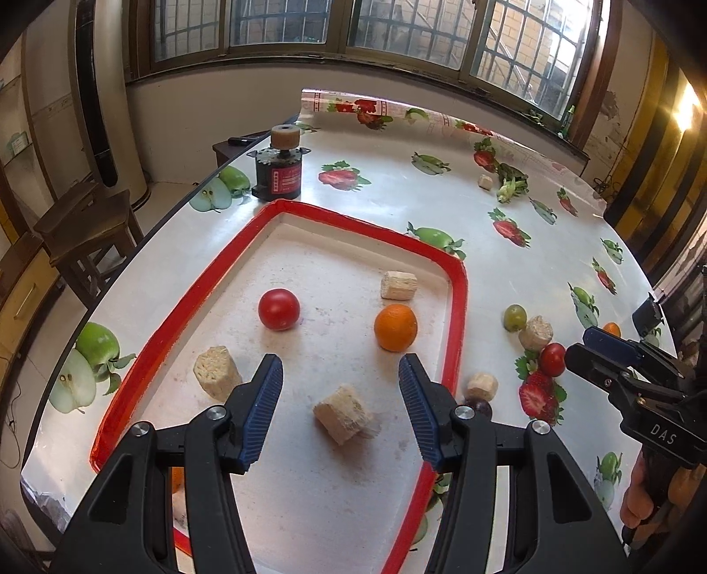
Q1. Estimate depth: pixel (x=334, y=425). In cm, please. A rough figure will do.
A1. 15

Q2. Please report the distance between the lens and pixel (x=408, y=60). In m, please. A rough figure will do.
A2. 0.93

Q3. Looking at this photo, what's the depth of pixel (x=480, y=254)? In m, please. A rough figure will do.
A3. 0.30

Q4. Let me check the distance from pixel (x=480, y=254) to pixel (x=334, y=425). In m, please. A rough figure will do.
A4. 0.27

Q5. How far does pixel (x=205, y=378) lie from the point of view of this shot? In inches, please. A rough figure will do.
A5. 6

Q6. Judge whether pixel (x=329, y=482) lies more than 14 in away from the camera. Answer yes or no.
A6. no

